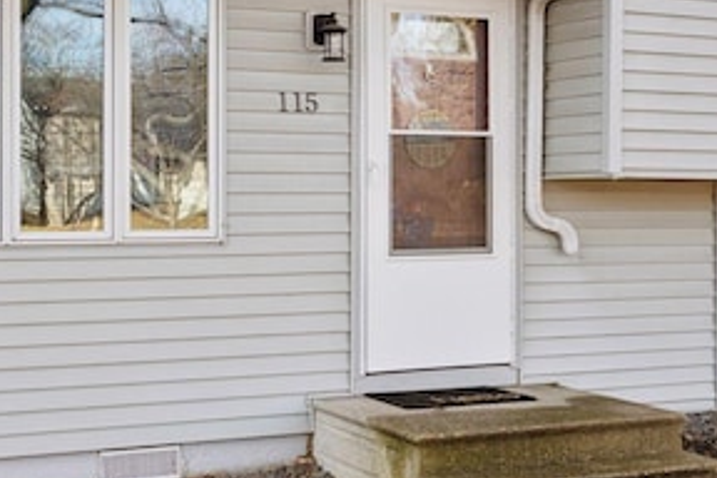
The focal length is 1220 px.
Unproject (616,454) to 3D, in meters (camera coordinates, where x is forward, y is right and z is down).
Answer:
(5.79, 1.19, 0.99)

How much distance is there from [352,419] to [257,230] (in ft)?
3.41

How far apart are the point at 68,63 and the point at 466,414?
2.50 meters

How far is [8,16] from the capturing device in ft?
17.9

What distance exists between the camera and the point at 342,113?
20.6 ft

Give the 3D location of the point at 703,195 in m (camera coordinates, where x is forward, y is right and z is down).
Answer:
(7.32, 2.04, -0.26)

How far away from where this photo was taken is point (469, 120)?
6717mm

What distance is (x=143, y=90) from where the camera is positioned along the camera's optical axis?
583 centimetres

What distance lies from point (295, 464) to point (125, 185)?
1634 millimetres

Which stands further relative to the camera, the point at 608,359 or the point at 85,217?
the point at 608,359

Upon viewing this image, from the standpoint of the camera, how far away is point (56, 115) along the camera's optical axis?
565cm

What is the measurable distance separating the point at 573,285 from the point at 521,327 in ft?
1.36

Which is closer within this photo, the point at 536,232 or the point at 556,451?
the point at 556,451

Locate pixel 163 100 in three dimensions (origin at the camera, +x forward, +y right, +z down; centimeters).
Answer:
(588, -95, -67)

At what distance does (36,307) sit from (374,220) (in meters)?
1.80

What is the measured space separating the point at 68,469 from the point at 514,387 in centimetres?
241

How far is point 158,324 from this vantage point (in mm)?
5841

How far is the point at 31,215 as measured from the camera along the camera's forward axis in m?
5.58

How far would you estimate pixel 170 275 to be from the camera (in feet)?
19.2

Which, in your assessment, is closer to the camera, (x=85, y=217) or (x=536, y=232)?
(x=85, y=217)

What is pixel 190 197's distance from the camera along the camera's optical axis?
5.94m
